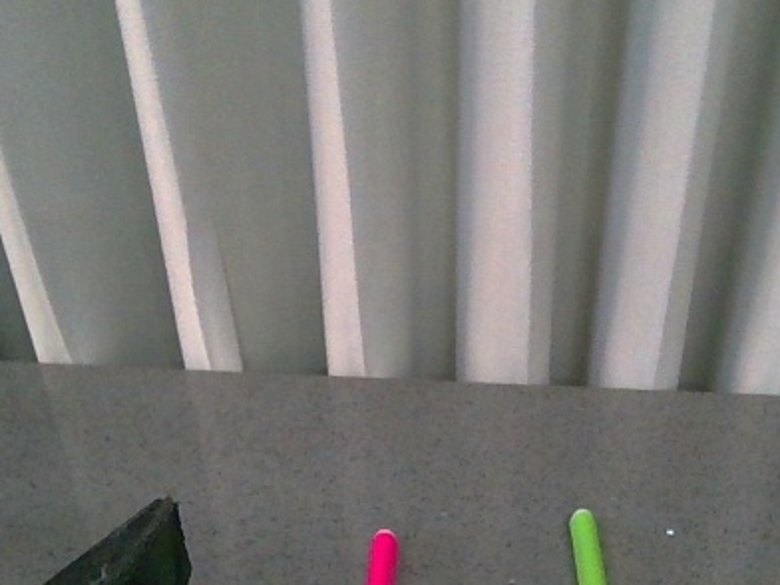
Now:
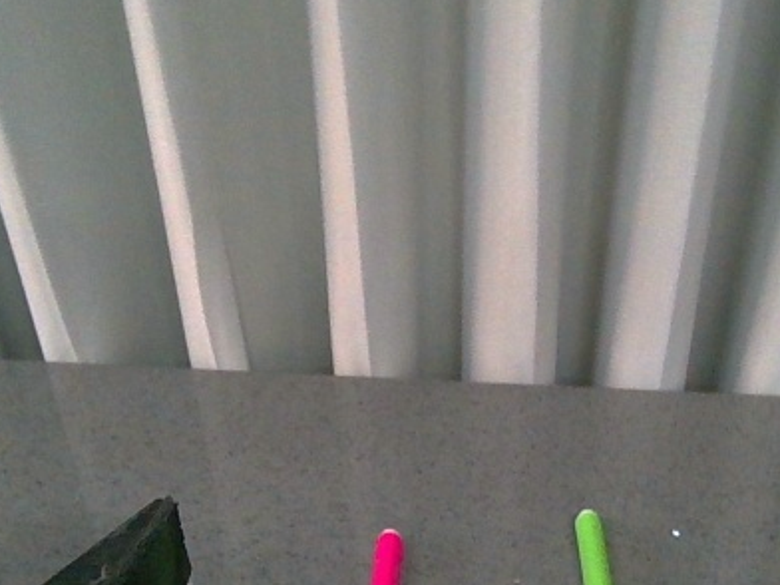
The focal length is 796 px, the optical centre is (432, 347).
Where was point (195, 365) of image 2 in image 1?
[189, 366]
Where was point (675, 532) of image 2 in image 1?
[669, 531]
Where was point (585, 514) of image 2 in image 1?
[580, 513]
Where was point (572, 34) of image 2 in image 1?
[565, 35]
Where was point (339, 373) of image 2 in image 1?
[333, 373]
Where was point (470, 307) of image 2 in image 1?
[464, 307]
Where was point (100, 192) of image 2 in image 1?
[93, 192]
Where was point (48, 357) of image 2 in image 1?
[42, 358]
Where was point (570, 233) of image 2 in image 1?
[563, 233]
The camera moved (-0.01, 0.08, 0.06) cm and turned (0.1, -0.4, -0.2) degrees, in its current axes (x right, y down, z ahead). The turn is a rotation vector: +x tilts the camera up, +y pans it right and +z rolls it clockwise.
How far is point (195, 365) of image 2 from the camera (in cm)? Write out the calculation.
In image 1: (189, 366)
Lens distortion: small
Corrected for the turn = (189, 366) rotated by (-0.1, 0.4, 0.2) degrees = (195, 367)
Shift in y = 367 - 365 = 2 px, too small to triangulate
Estimated depth ≈ 67.6 cm
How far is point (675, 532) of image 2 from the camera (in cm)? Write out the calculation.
In image 1: (669, 531)
Lens distortion: small
Corrected for the turn = (669, 531) rotated by (-0.1, 0.4, 0.2) degrees = (675, 534)
Shift in y = 534 - 532 = 2 px, too small to triangulate
Estimated depth ≈ 48.5 cm
